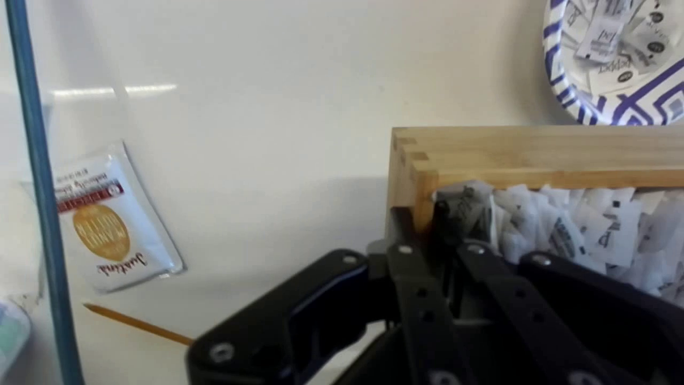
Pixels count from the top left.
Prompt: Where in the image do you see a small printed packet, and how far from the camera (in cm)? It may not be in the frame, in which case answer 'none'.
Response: [108, 215], 28.8 cm

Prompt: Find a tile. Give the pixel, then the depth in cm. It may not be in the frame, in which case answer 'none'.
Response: none

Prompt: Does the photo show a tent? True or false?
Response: False.

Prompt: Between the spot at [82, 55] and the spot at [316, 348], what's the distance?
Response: 25.4 cm.

